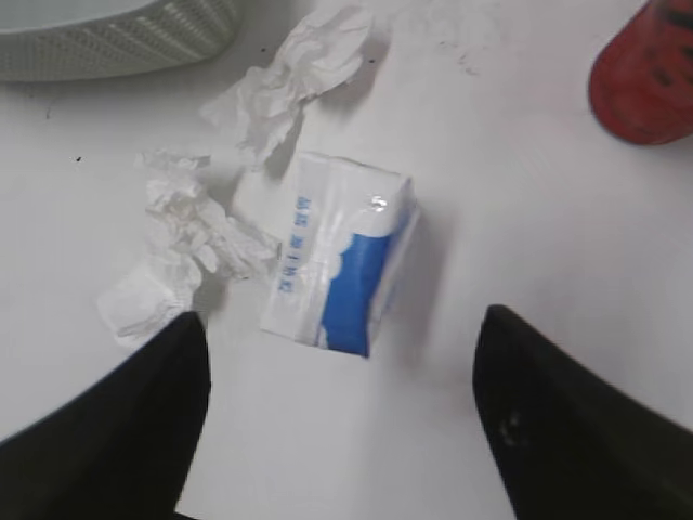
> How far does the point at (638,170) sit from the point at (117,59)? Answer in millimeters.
245
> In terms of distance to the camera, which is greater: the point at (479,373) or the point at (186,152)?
point at (186,152)
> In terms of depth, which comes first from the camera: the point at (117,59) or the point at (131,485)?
point at (131,485)
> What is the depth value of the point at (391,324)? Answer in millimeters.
272
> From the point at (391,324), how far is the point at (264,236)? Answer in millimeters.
80
